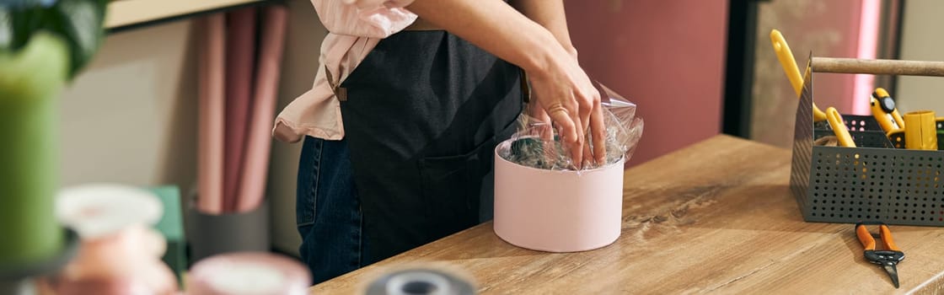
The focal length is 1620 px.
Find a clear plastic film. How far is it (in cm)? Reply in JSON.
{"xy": [557, 154], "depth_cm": 225.6}
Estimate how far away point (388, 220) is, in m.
2.435
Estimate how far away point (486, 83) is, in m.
2.471
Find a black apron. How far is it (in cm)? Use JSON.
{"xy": [426, 136], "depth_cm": 241.8}
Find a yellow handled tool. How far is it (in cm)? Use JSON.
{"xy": [792, 69], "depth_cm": 253.9}
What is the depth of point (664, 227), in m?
2.343
